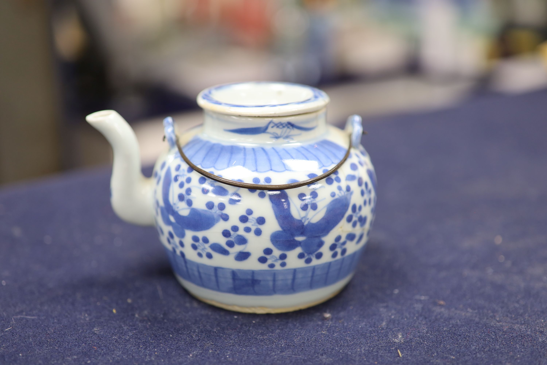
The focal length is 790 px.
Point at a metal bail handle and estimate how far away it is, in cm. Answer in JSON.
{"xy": [258, 185], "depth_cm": 43.2}
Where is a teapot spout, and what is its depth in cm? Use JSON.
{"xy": [126, 170], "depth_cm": 46.9}
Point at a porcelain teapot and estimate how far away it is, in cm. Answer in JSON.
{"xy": [252, 196], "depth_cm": 43.4}
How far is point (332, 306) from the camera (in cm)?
47.7
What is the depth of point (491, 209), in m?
0.602
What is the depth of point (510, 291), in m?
0.489
